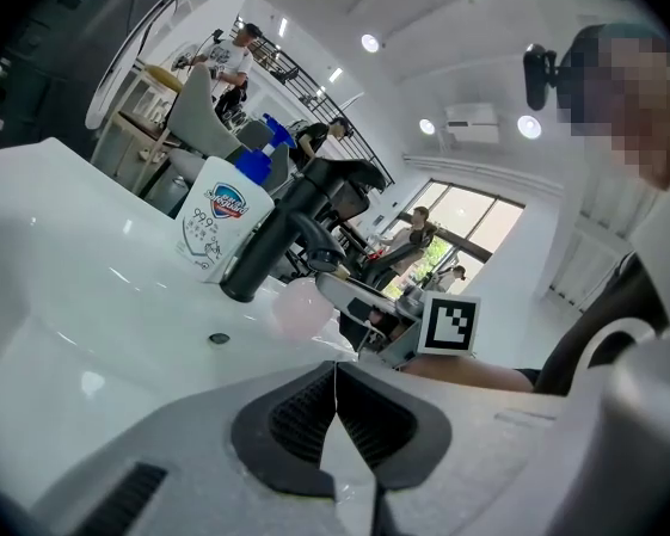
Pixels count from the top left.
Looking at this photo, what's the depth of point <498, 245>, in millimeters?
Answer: 3265 millimeters
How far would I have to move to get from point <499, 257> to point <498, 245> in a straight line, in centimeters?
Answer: 59.4 centimeters
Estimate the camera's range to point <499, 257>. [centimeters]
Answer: 291.4 centimeters
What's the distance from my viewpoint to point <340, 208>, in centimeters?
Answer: 152.0 centimeters
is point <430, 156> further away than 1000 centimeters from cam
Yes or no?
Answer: No
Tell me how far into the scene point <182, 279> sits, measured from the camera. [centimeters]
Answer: 14.7 centimeters
